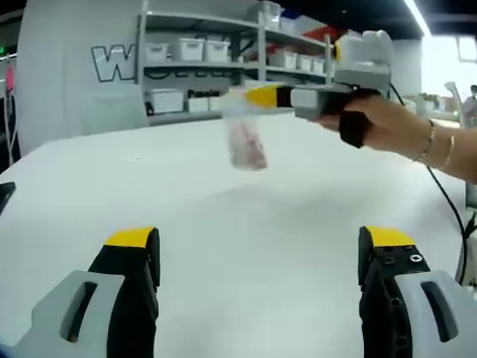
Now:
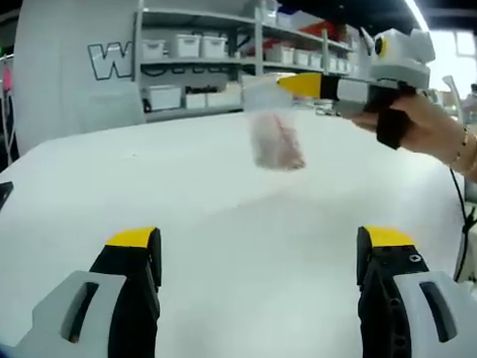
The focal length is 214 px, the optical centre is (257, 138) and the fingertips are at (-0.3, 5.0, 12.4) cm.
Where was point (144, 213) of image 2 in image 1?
[144, 214]
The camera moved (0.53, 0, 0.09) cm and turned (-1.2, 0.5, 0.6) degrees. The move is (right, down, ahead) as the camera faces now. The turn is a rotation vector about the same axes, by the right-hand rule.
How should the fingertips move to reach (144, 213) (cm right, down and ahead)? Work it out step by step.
In image 1: (144, 214)
Lens distortion: too large to triangulate
Depth by eye ≈ 24.7 cm
Right of the camera ≈ -15.3 cm
Down from the camera ≈ 10.2 cm
From the fingertips = (right, down, depth) - fingertips = (-15.3, 10.2, 24.7) - (-0.3, 5.0, 12.4) = (-15.0, 5.2, 12.3) cm
Would the fingertips close on that exact spot? no
